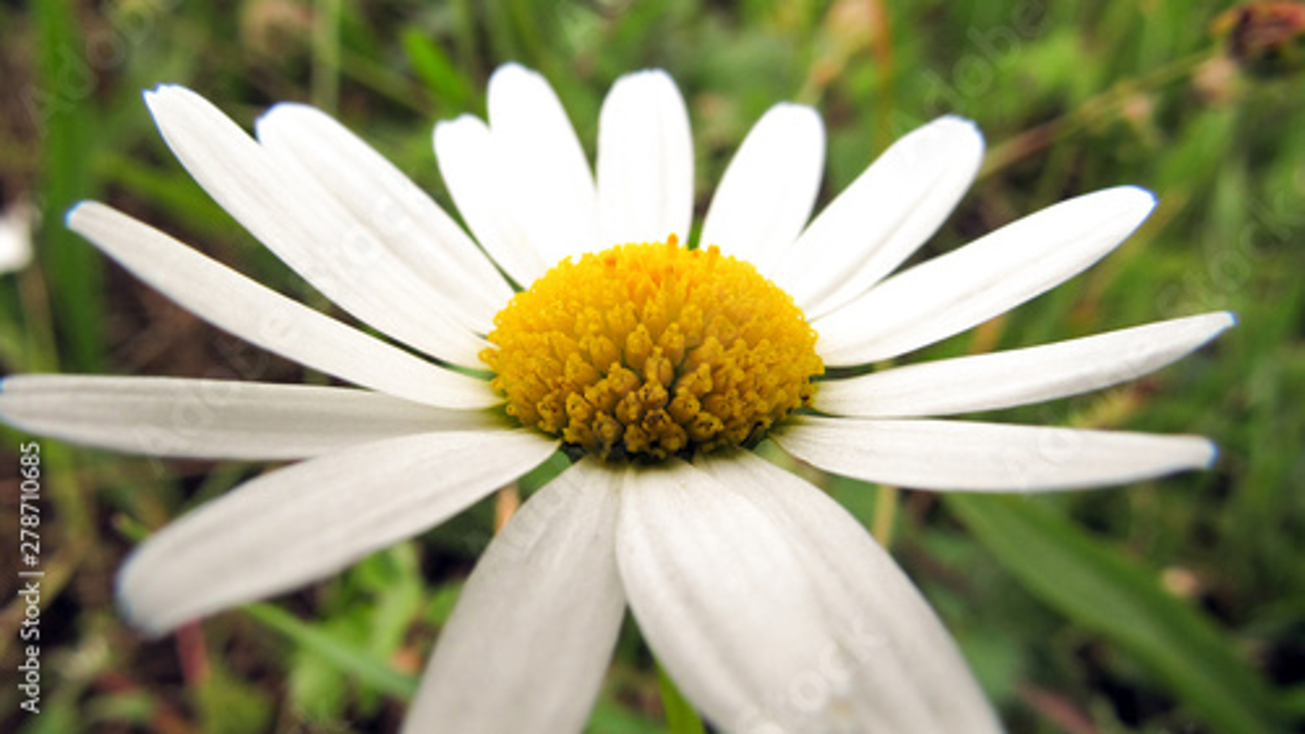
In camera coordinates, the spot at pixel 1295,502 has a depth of 10.2 cm.
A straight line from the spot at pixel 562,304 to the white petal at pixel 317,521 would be 2.1 cm long.
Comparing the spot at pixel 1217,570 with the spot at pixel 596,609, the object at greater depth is the spot at pixel 1217,570.
